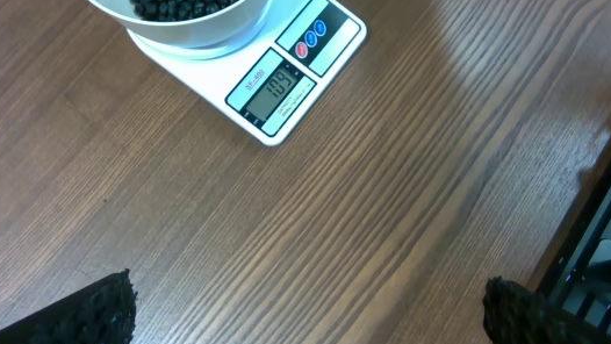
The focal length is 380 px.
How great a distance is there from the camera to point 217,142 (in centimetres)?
34.6

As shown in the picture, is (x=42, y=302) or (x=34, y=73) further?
(x=34, y=73)

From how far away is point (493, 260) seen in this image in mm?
325

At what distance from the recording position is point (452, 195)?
0.336m

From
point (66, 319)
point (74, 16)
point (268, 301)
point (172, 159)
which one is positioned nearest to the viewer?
point (66, 319)

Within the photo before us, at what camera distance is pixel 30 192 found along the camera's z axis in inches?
13.36

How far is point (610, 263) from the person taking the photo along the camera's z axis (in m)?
0.302

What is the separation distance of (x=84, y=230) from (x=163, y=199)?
72 millimetres

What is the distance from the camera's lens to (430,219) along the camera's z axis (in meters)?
0.332

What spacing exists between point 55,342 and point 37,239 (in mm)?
321

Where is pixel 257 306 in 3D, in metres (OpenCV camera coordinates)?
(-0.040, 0.112, 0.321)

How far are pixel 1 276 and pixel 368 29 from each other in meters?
0.393

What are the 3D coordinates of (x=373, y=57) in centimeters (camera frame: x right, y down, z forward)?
(6.6, -11.1, 36.0)

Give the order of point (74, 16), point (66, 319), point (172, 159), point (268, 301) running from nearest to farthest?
point (66, 319), point (268, 301), point (172, 159), point (74, 16)

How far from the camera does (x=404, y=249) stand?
328 mm

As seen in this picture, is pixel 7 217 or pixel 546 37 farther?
pixel 546 37

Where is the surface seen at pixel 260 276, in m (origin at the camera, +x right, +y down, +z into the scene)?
(-0.038, 0.088, 0.325)

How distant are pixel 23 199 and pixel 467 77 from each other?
0.421 m

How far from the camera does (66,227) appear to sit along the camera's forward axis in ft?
1.094

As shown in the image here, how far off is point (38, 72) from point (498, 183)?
0.441 meters

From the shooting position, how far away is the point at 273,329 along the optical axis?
0.317 meters

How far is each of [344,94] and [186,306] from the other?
0.761 feet

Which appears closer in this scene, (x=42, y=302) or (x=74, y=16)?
(x=42, y=302)
